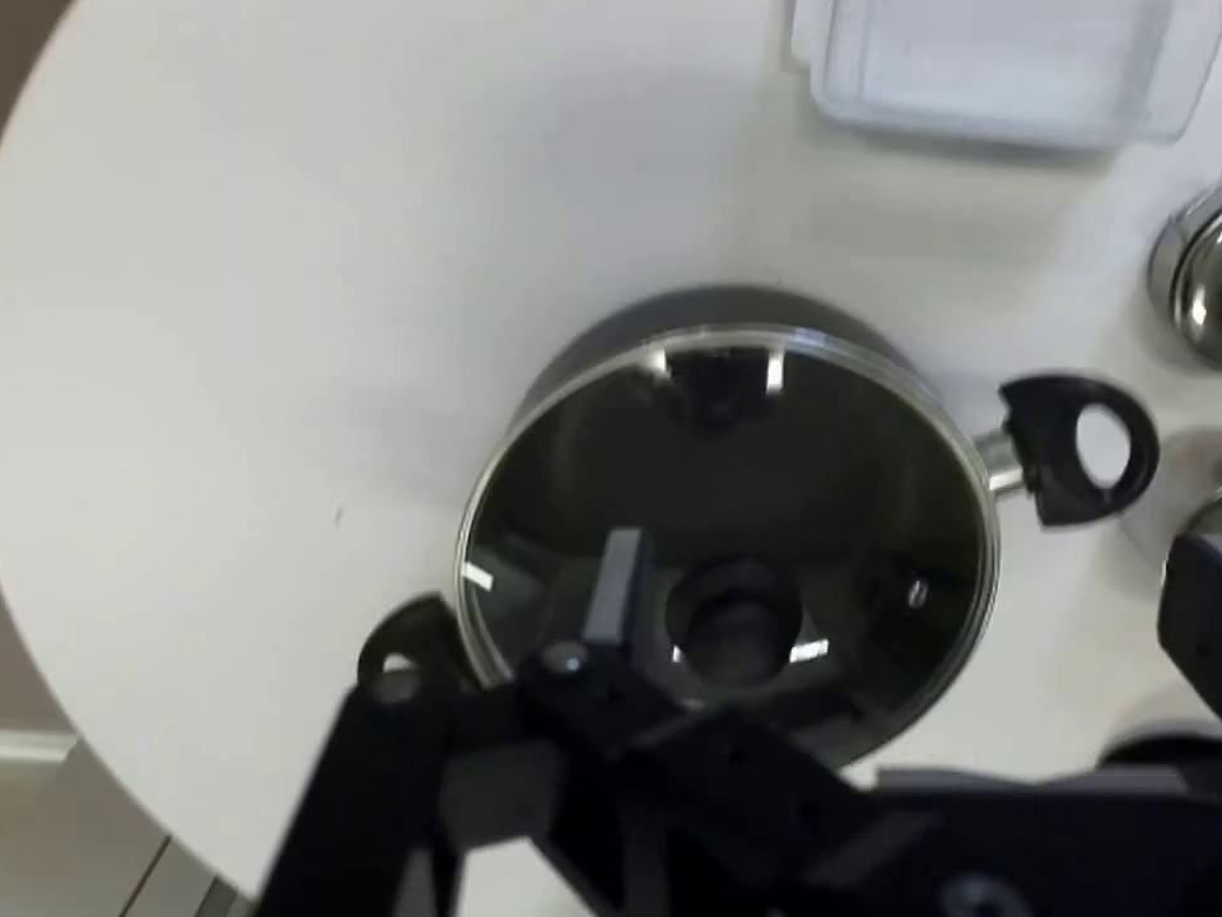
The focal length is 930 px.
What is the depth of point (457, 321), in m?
0.486
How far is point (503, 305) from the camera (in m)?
0.482
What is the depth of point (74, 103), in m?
0.436
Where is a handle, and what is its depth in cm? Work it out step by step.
Location: (1048, 399)
Edge pixels: (1066, 375), (1101, 517)
Size in pixels = √((1101 - 1066)² + (517 - 375)²) = 146 px
Physical size ≈ 6.6 cm
Distance = focal length · physical size / size in pixels = 930 · 6.6 / 146 = 42.0 cm
